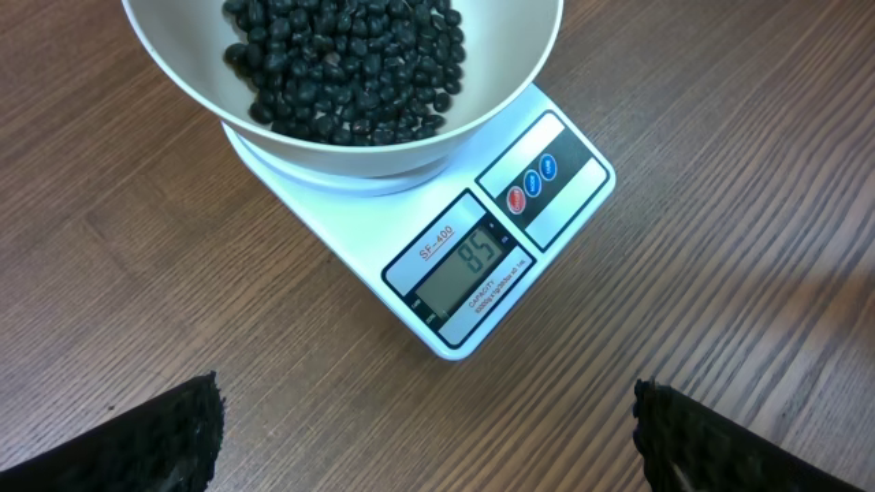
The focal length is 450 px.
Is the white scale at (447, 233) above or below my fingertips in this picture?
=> In the picture, the white scale at (447, 233) is above the fingertips.
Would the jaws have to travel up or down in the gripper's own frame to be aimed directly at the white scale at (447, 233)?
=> It's down.
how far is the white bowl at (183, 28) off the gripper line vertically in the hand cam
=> 7.4 cm up in the tool frame.
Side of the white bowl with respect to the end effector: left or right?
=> Left, judging by the image.
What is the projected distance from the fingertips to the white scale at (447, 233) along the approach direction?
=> Estimated 14.4 cm.
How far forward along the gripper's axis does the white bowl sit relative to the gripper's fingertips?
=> Approx. 13.4 cm.
